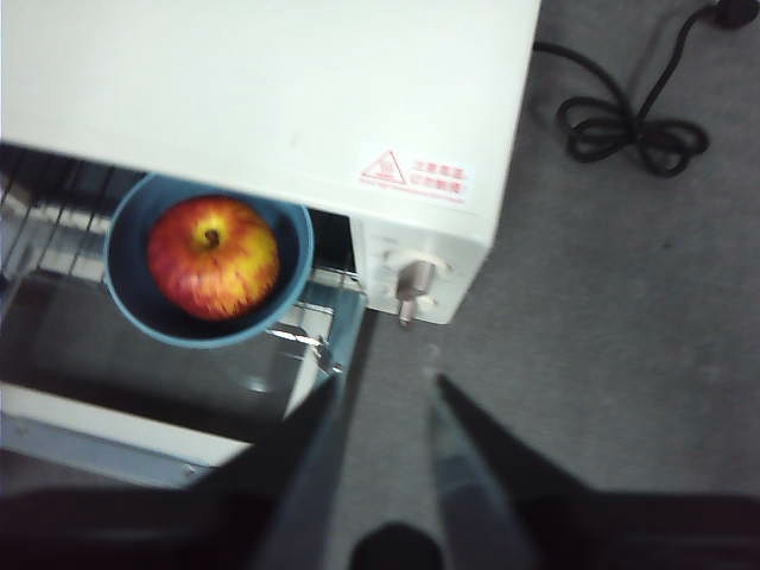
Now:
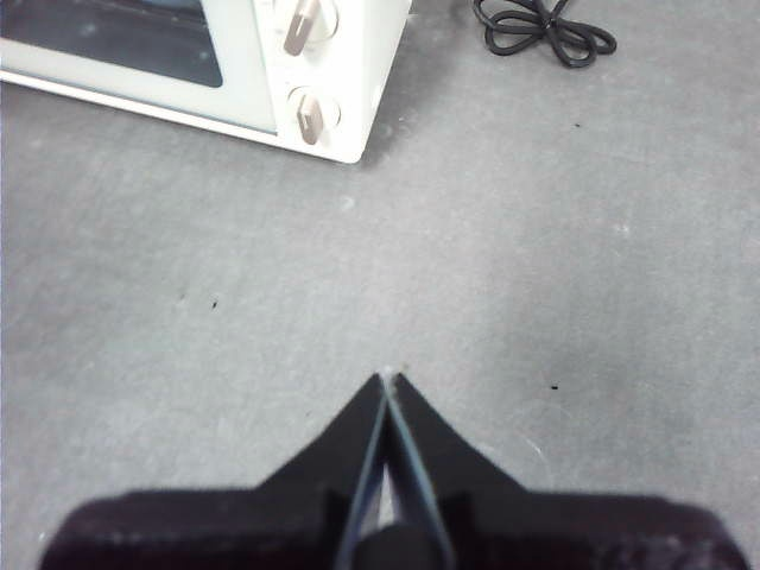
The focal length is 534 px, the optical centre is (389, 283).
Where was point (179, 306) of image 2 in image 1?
hidden
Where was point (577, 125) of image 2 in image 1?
[666, 245]
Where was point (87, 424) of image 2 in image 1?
out of view
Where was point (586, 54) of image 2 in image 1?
[676, 158]
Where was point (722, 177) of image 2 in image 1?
out of view
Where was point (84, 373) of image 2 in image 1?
hidden
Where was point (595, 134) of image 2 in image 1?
[684, 257]
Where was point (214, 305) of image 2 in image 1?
hidden
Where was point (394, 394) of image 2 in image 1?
on the gripper
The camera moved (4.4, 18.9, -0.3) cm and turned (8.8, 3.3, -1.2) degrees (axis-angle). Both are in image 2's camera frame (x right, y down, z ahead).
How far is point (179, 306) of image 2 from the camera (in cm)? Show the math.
Match in image 1: hidden, so can't triangulate
Estimated depth: about 38.1 cm
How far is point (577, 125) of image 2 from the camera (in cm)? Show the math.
Match in image 1: (666, 245)
Lens distortion: small
Corrected for the turn = (666, 245) rotated by (-8.8, -3.3, 1.2) degrees = (628, 332)
Parallax in y = 332 - 125 = 207 px
Pixels from centre = 332 - 283 = 49 px
Depth = (focal length * move down - pixels from centre * move ahead) / parallax = (534 * 18.9 - 49 * (-0.3)) / 207 = (10092.6 - (-14.7)) / 207 = 10107.3 / 207 = 48.8 cm
